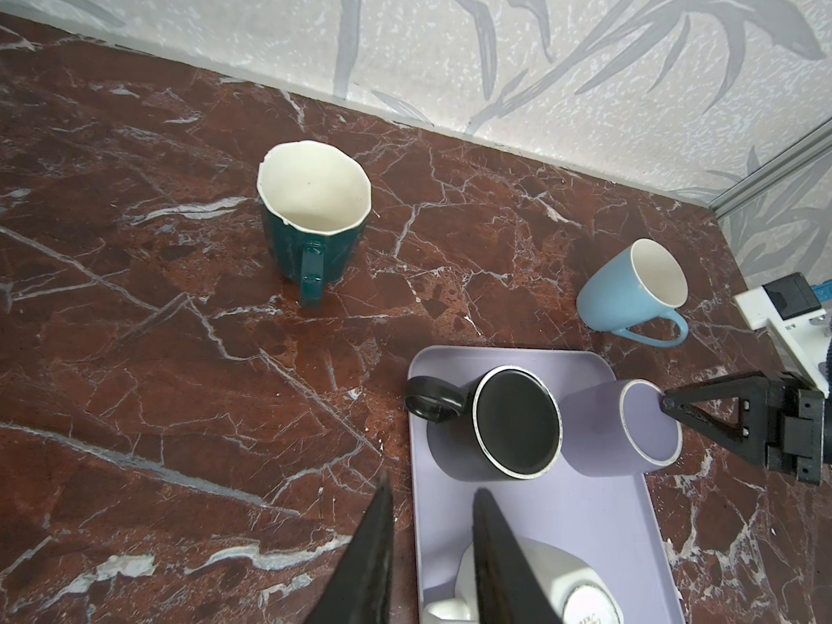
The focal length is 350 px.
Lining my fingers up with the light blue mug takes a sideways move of 8.9 inches right.
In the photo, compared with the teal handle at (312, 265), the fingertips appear lower.
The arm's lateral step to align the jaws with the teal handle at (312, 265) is 3.5 inches left.
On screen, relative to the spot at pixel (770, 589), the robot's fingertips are higher.
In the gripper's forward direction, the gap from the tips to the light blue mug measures 11.4 inches.
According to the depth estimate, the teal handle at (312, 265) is 10.2 inches from the camera.
